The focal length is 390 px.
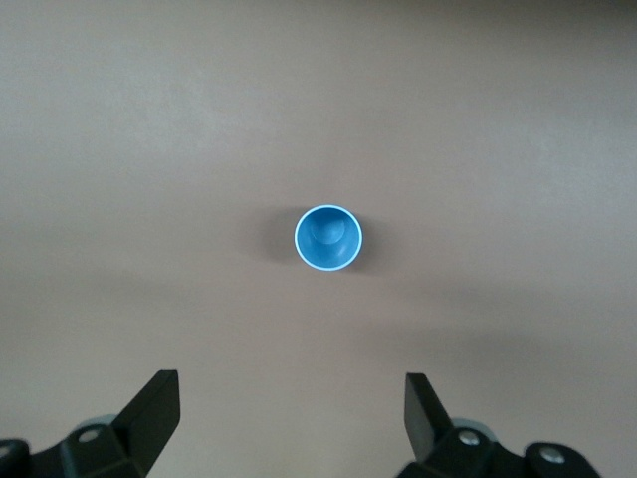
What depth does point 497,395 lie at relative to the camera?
58.3 centimetres

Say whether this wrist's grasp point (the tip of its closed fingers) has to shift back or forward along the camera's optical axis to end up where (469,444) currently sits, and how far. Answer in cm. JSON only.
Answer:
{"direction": "back", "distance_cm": 6.4}

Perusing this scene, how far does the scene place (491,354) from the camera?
1.882ft

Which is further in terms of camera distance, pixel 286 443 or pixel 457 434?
pixel 286 443

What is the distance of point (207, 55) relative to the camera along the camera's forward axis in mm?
527

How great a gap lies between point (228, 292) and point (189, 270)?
0.066 metres

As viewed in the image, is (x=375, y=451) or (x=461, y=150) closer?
(x=461, y=150)

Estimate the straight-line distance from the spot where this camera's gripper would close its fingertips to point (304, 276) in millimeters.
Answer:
405

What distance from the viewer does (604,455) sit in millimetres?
590

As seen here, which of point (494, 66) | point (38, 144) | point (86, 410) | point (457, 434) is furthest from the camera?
point (86, 410)

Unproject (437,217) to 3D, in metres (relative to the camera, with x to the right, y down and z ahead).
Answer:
(0.165, -0.033, 0.548)

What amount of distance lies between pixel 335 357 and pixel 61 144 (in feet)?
1.672

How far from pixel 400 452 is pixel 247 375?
10.65 inches

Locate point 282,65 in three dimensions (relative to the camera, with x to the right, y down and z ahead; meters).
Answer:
(-0.053, -0.240, 0.525)

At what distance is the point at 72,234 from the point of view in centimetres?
57.2

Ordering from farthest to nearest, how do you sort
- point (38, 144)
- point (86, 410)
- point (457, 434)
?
point (86, 410), point (38, 144), point (457, 434)

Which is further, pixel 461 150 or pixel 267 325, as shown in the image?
pixel 267 325

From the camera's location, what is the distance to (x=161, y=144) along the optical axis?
0.547 meters

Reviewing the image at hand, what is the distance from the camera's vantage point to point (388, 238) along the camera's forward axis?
555mm

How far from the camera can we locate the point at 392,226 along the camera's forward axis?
1.811 feet

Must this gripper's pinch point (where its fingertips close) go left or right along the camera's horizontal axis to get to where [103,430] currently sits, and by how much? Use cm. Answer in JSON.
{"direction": "left", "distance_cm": 5.1}

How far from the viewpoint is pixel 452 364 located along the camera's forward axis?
1.899ft

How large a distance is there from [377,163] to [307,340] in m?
0.280

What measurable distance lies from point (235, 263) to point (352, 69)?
1.049ft

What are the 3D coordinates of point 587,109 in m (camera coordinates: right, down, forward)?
(0.362, -0.179, 0.518)

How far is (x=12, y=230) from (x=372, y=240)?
0.539m

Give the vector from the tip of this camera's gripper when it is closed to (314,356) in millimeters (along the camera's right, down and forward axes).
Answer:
(0, 116, 422)
